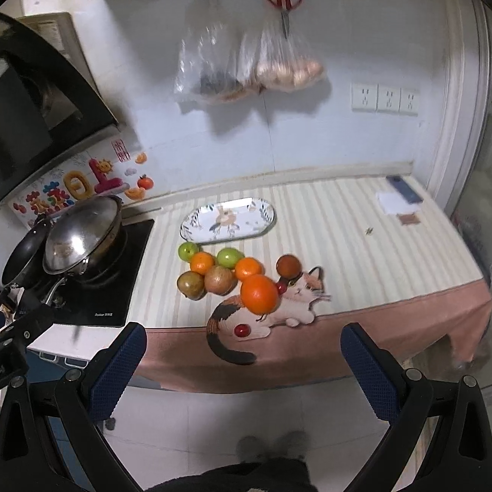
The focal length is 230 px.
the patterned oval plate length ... 28.1 centimeters
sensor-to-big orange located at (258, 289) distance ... 45.4 centimeters
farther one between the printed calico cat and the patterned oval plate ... the patterned oval plate
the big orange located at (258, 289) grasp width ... 7.6 centimeters
